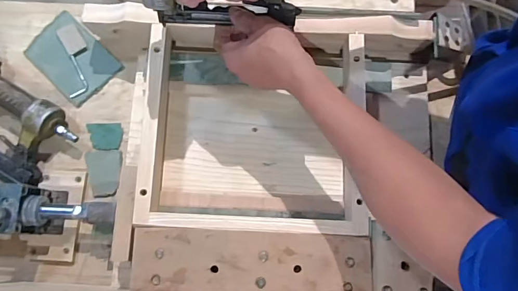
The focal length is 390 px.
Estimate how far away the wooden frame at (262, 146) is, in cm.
53.7
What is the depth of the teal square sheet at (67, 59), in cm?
59.4
